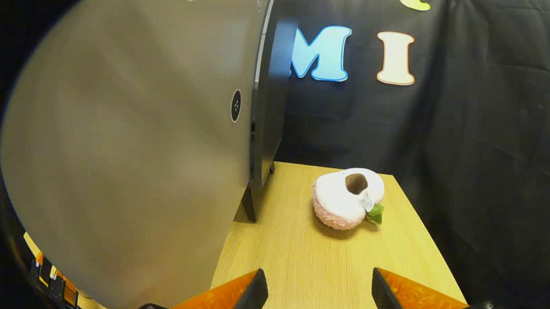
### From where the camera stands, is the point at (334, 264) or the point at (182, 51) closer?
the point at (182, 51)

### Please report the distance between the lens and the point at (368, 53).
~70.0 centimeters

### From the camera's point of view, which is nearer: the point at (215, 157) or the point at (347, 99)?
the point at (215, 157)

